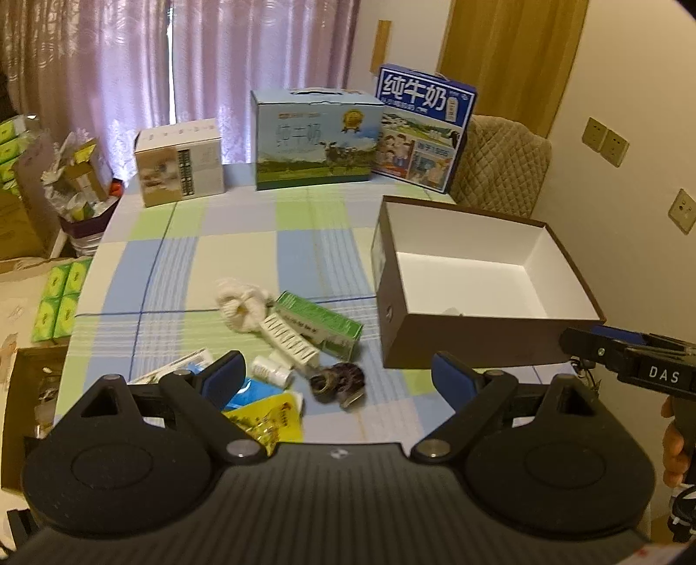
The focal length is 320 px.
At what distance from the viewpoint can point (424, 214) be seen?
1.739 ft

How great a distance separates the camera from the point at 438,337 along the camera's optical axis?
36.8 centimetres

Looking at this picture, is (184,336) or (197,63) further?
(197,63)

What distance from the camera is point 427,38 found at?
68.2 cm

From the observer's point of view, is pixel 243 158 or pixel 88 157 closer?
pixel 88 157

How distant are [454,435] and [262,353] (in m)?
0.377

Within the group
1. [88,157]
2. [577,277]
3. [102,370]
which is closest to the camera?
[102,370]

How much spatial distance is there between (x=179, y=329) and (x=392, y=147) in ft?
2.031

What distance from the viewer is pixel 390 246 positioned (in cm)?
42.7

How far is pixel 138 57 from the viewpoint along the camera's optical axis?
3.280 ft

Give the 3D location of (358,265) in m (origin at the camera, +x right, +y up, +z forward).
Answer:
(0.032, 0.021, 0.556)

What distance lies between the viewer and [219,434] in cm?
6.3

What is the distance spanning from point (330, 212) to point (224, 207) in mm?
217

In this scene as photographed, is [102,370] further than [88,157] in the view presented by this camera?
No

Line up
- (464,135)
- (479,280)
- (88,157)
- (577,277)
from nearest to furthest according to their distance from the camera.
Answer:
1. (577,277)
2. (479,280)
3. (464,135)
4. (88,157)

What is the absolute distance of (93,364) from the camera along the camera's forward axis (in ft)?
1.128

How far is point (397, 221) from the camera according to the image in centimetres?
54.0

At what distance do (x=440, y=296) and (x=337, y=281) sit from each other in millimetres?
174

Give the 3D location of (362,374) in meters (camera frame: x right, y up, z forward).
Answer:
(0.027, -0.117, 0.379)

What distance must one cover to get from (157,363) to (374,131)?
24.29 inches

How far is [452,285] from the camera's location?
1.804ft

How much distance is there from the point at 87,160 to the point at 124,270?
67.8 centimetres

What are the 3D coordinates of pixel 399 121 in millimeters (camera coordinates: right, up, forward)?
(140, 364, 690)
